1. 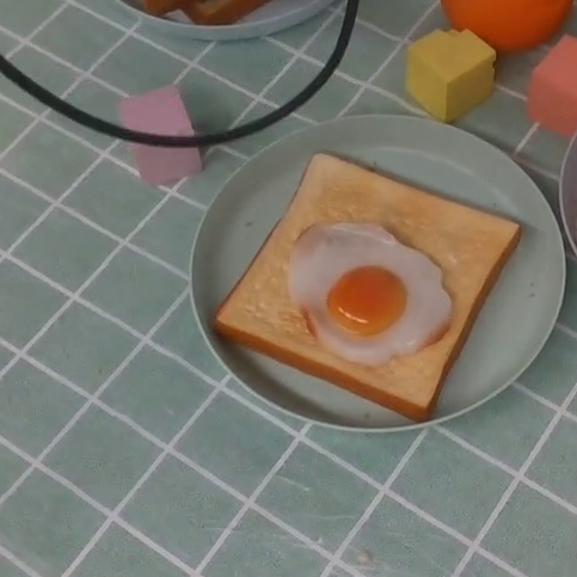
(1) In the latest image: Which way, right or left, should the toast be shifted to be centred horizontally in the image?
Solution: left
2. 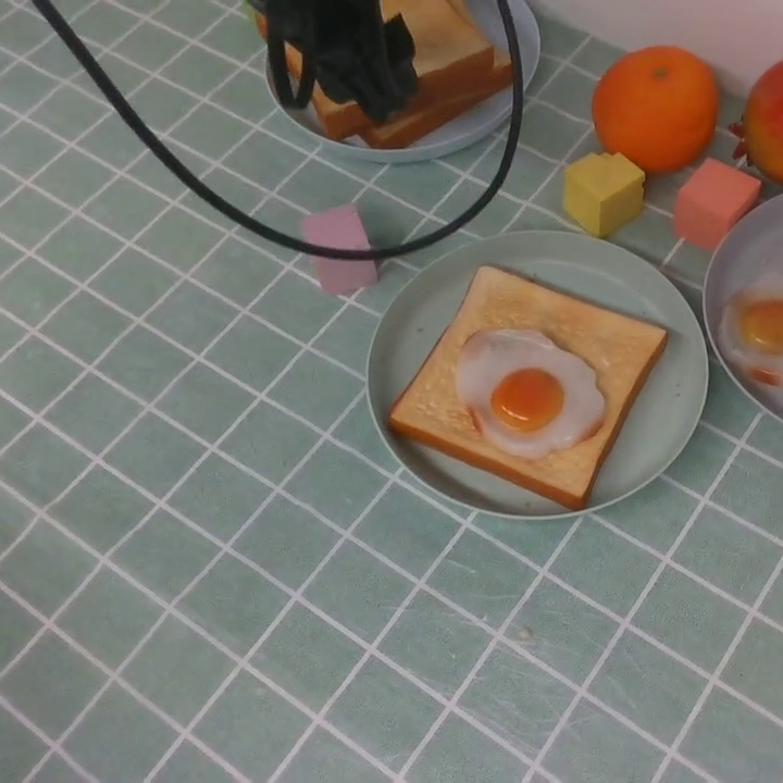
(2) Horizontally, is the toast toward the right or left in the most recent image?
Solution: right
